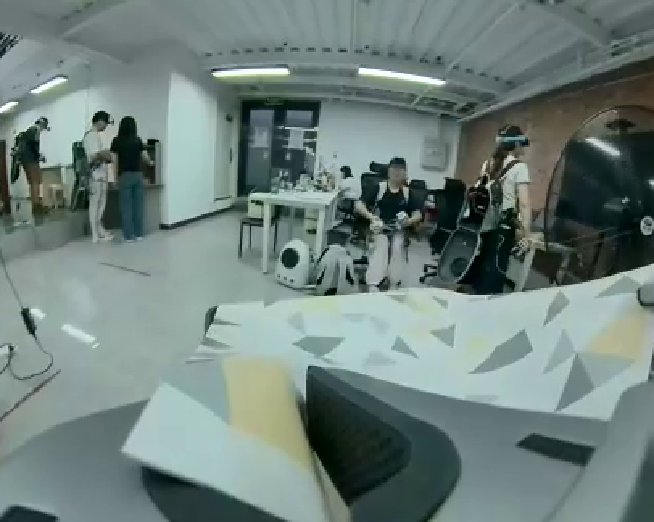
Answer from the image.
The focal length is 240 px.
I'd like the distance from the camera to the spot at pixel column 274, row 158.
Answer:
4.705 metres
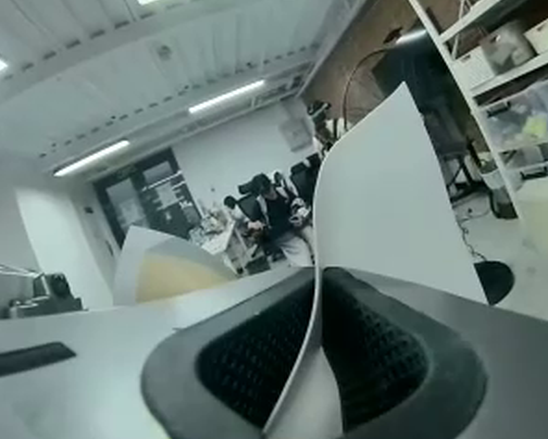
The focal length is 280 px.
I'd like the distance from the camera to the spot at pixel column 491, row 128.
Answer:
1.391 metres
